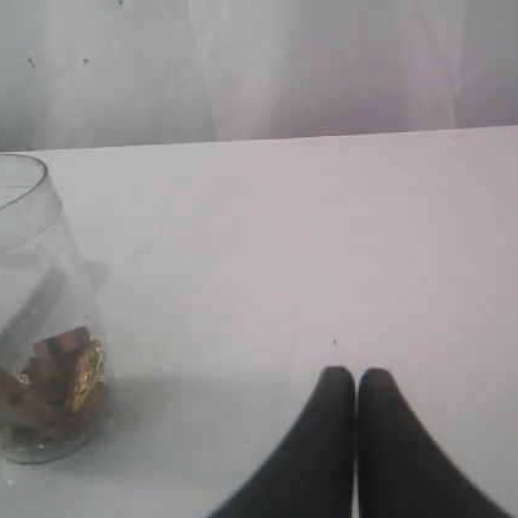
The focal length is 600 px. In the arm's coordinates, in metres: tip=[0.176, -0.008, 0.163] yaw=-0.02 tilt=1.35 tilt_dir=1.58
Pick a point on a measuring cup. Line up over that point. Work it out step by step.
Measuring cup: pixel (26, 331)
Where the gripper would land: below the image
Gap right in the image ≈ -0.141 m
Gap up in the image ≈ 0.117 m
Image right, in the arm's axes = (cos(yaw), sin(yaw)) = (cos(-0.02), sin(-0.02)) = (1.000, -0.020)
Image up, in the arm's axes = (-sin(yaw), cos(yaw)) = (0.020, 1.000)
Move = gap right × image right + gap up × image up = -0.141 × (1.000, -0.020) + 0.117 × (0.020, 1.000) = (-0.139, 0.120) m
New position = tip + move = (0.176, -0.008) + (-0.139, 0.120) = (0.037, 0.112) m
Distance to move = √((-0.139)² + 0.120²) = 0.184 m
Lined up already (within 0.02 m)? 0.184 ≥ 0.02, so no
